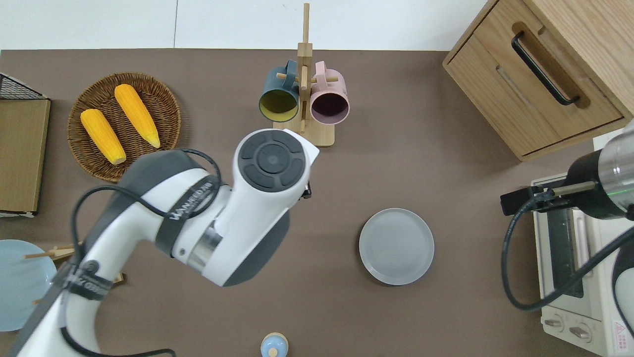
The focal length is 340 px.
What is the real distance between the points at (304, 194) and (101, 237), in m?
0.326
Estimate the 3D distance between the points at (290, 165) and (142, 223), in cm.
16.3
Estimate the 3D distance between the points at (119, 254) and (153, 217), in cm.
4.9
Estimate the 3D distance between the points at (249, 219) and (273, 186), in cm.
4.3
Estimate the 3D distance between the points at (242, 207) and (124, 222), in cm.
12.1
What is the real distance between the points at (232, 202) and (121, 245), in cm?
12.0
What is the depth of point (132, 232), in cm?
35.2
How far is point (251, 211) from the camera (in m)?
0.339
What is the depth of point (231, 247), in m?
0.345
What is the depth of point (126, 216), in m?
0.344
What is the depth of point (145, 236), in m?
0.369
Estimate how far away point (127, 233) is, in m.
0.347
